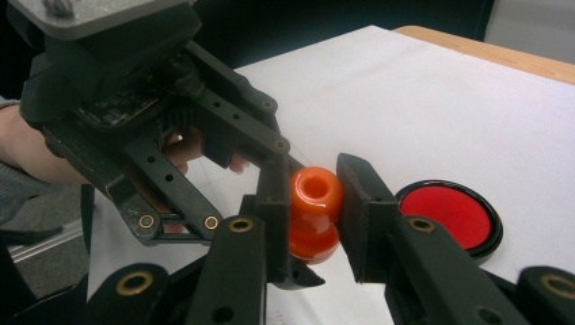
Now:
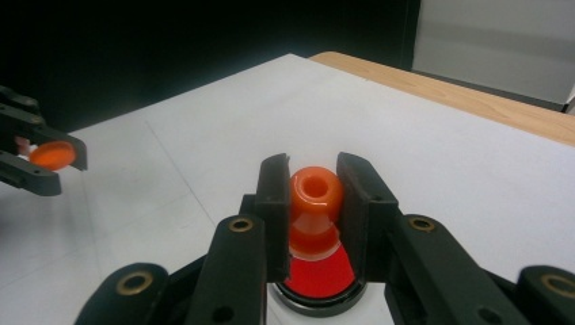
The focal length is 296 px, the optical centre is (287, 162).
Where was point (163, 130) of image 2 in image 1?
hidden
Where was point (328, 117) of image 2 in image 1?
[426, 88]
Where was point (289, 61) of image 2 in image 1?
[372, 32]
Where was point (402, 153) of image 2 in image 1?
[514, 127]
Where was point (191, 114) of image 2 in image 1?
[280, 78]
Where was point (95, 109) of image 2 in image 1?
hidden
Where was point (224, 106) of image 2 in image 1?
[312, 72]
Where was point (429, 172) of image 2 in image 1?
[550, 148]
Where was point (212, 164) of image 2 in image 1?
[311, 125]
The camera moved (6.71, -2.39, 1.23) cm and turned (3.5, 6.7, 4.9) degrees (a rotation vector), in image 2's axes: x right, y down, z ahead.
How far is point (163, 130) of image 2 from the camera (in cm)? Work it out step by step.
Same point in image 1: hidden, so can't triangulate
Estimated depth ≈ 39.7 cm
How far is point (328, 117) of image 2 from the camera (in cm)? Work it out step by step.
Same point in image 1: (426, 88)
Lens distortion: small
With the camera's turn undone = (426, 88) rotated by (-3.5, -6.7, -4.9) degrees = (379, 100)
Shift in x = 379 − 328 = 51 px
Pixels from centre = 379 − 287 = 92 px
Depth = (focal length × move right − pixels from centre × move ahead) / shift = (296 × 6.71 − 92 × 1.23) / 51 = (1986.16 − 113.16) / 51 = 1873 / 51 = 36.7 cm
